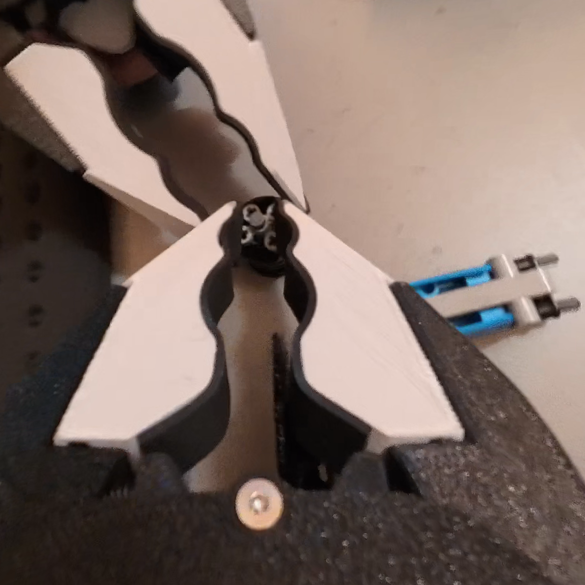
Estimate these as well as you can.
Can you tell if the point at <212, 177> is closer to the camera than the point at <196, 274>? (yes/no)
No.
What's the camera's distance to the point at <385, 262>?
Approximately 17.1 cm.
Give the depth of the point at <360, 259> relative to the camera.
Maybe 10.4 cm.
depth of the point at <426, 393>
Depth: 7.4 cm.
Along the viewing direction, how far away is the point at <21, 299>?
Its depth is about 17.6 cm.
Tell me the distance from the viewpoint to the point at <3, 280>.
About 18.0 cm.
